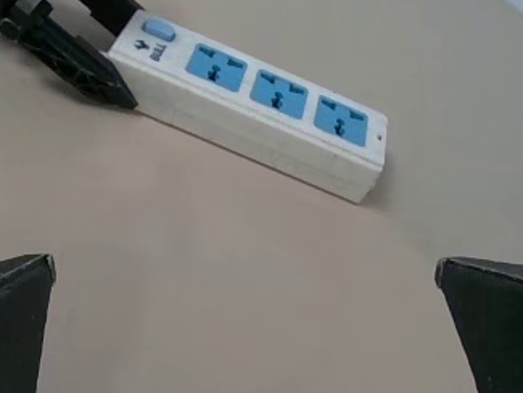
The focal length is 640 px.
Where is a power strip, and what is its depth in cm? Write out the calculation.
Location: (195, 84)
Endpoints: (111, 48), (382, 163)
Apparent size = √((382 − 111)² + (163 − 48)²) = 294 px
Actual size ≈ 17.4 cm
Distance = focal length × actual size ÷ apparent size = 640 × 17.4 ÷ 294 = 37.9 cm
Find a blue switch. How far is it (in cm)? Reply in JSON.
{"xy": [156, 28], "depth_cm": 39.4}
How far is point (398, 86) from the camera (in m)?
0.505
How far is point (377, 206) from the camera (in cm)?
41.3
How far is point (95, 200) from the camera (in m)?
0.339
